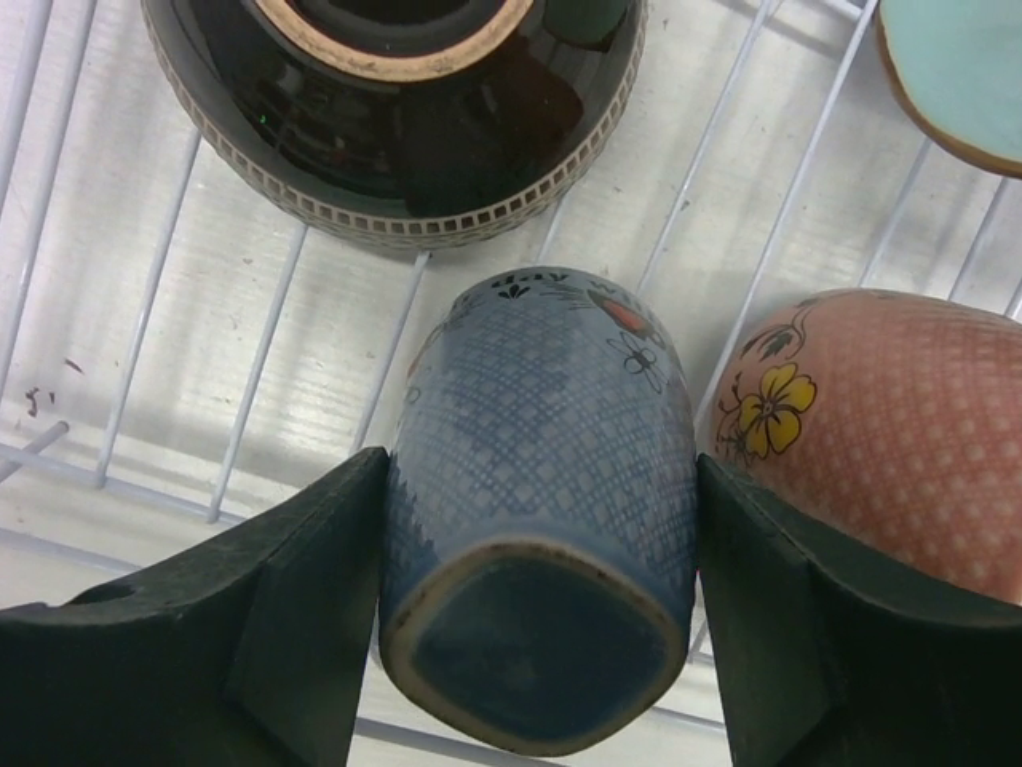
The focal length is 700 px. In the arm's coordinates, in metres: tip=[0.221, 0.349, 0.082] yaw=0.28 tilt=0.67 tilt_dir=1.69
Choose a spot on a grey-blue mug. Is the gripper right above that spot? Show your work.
Grey-blue mug: pixel (537, 592)
Spot straight below the gripper: (539, 467)
Error right in the picture ≈ -0.006 m
Error up in the picture ≈ -0.003 m
Picture right, in the arm's axes = (cos(yaw), sin(yaw)) = (cos(0.28), sin(0.28)) = (0.961, 0.276)
Picture up, in the arm's axes = (-sin(yaw), cos(yaw)) = (-0.276, 0.961)
Move = error right × picture right + error up × picture up = -0.006 × (0.961, 0.276) + (-0.003) × (-0.276, 0.961) = (-0.005, -0.005) m
Target = tip + move = (0.221, 0.349) + (-0.005, -0.005) = (0.216, 0.344) m
Length of the move = √((-0.005)² + (-0.005)²) = 0.007 m
Lined up (within 0.02 m)? 0.007 < 0.02, so yes
